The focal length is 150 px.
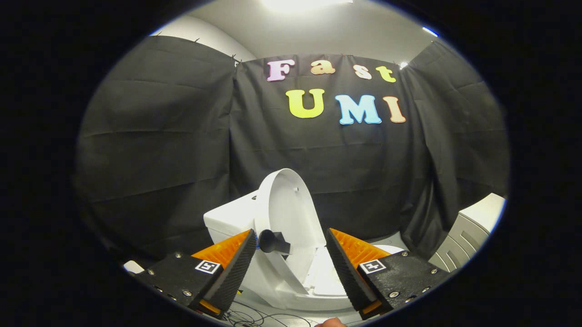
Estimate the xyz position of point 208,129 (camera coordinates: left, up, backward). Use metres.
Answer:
(0.632, 0.338, -0.919)

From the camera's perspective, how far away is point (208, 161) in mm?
892

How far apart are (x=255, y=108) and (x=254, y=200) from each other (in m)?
1.07

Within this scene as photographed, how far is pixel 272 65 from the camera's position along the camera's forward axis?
1.22m

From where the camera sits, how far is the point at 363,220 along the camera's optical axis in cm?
106.0

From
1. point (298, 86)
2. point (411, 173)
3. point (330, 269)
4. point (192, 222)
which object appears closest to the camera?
point (330, 269)

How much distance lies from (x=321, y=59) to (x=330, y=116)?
891mm

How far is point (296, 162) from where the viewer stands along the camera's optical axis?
1.15 metres

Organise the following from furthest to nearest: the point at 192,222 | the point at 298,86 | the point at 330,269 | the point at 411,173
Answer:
the point at 298,86 → the point at 411,173 → the point at 192,222 → the point at 330,269

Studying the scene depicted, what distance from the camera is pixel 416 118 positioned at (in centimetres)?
96.0

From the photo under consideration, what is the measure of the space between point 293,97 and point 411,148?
3.902 feet

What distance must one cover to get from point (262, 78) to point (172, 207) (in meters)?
1.46

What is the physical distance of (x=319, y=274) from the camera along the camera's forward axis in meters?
0.35

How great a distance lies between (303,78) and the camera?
1.21 m

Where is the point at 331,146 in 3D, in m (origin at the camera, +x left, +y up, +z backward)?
(-0.282, 0.207, -1.127)

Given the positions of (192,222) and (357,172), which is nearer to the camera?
(192,222)

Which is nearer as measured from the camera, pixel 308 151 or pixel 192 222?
pixel 192 222

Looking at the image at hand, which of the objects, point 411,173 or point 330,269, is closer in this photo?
point 330,269

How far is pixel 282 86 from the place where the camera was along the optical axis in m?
1.21

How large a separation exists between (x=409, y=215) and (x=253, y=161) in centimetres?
149.8

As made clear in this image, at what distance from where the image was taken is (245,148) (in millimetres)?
1109

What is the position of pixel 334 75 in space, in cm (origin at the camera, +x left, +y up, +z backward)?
(-39.8, 108.7, -116.7)

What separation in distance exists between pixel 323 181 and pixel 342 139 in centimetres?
40.9
